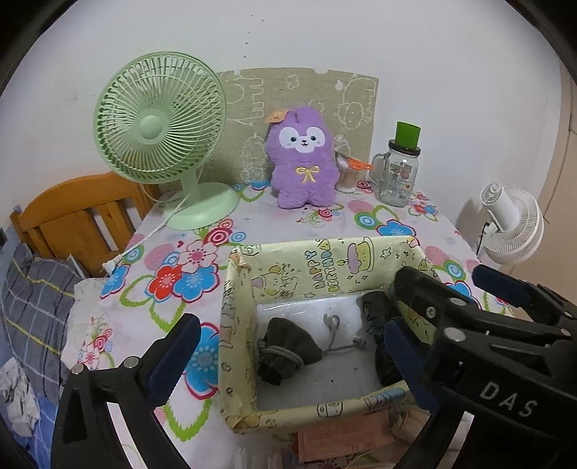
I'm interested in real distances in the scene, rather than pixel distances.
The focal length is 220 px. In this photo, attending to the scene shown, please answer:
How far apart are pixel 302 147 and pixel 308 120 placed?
3.07 inches

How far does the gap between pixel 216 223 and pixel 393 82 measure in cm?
53.0

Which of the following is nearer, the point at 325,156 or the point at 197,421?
the point at 197,421

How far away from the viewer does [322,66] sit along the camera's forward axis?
1.170ft

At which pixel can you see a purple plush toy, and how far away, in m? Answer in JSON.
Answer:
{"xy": [305, 159], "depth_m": 0.396}

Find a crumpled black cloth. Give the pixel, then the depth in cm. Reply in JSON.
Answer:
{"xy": [379, 325], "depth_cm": 20.6}

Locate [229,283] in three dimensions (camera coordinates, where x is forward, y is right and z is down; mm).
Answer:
(174, -50, 26)

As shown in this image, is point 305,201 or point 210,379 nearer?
point 210,379

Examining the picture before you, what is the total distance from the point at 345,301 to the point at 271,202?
281mm

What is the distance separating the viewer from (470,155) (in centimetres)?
49.8

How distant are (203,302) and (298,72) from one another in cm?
48.4

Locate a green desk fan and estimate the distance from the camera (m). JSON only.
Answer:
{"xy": [162, 134], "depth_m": 0.236}

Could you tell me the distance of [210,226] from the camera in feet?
1.316

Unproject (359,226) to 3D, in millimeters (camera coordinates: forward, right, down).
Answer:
(400, 129, -48)

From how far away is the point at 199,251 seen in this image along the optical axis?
34.9cm

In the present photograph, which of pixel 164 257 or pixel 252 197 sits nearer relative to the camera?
pixel 164 257

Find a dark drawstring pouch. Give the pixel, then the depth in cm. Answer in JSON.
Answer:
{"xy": [285, 352], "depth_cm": 18.5}

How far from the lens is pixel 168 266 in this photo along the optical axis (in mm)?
323

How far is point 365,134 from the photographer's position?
472 millimetres

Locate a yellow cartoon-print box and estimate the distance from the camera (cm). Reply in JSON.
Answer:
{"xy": [289, 269], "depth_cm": 22.4}

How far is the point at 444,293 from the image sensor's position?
79mm

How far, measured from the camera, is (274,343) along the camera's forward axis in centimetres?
19.3
